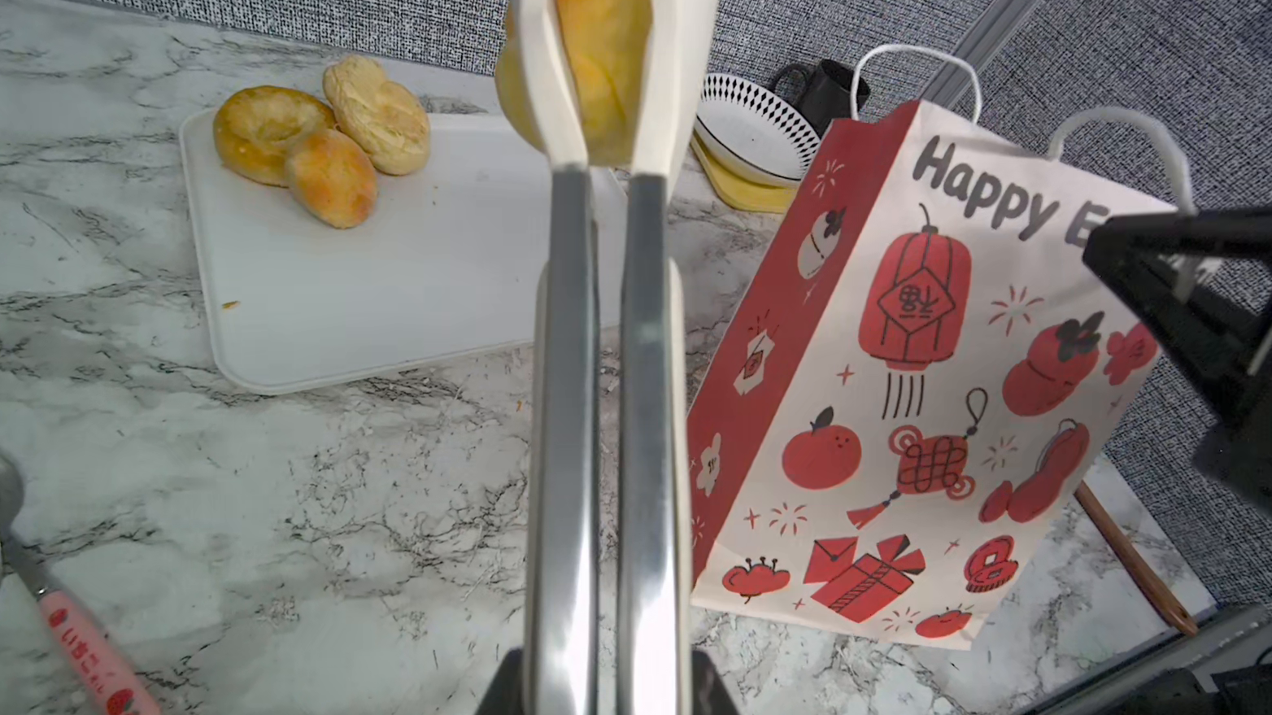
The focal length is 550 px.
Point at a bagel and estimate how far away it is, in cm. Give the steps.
Pixel: (267, 115)
Opposite edges: (231, 169), (299, 91)
Apparent size = √((299 - 231)² + (169 - 91)²) = 103 px
Real size ≈ 8.3 cm
Depth = focal length × real size / apparent size = 550 × 8.3 / 103 = 44.3 cm
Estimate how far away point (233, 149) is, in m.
0.41
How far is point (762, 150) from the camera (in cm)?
71.8
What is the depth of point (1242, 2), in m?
0.57
